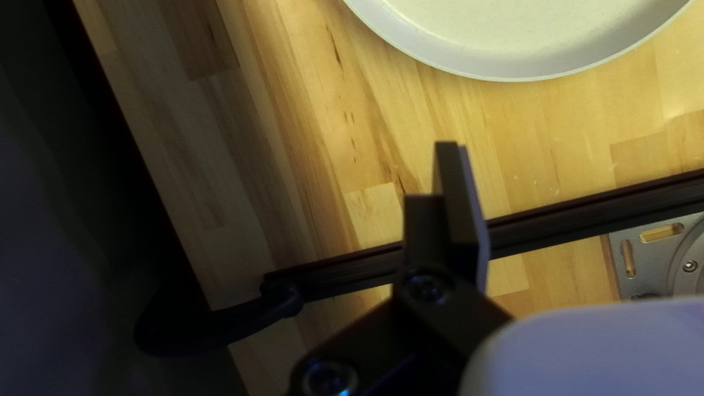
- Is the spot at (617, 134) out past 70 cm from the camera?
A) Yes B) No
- B
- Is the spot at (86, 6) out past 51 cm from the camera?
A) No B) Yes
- A
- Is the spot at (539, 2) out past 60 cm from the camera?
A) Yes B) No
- B
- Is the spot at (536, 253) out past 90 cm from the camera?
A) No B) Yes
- A
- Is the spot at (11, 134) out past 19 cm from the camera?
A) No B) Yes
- B
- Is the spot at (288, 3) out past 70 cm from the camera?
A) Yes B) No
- B
